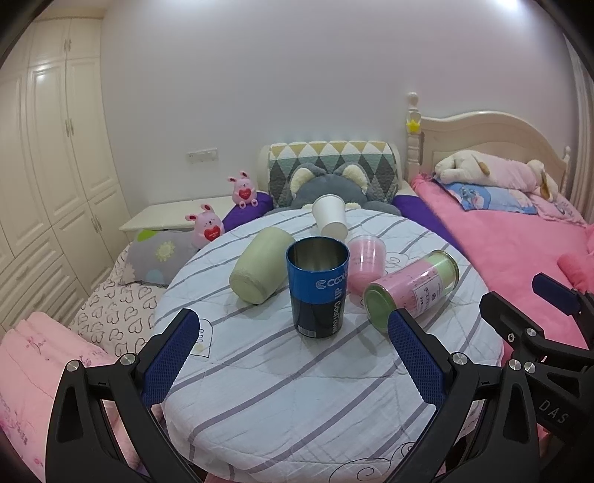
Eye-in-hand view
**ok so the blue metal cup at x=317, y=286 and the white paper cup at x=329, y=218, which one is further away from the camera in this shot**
white paper cup

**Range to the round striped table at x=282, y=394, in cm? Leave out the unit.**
19.8

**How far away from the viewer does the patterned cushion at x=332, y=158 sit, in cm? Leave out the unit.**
105.5

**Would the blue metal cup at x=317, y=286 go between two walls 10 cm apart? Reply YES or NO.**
YES

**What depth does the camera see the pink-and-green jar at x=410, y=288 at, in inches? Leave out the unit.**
9.0

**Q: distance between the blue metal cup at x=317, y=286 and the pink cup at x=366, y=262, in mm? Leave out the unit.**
108

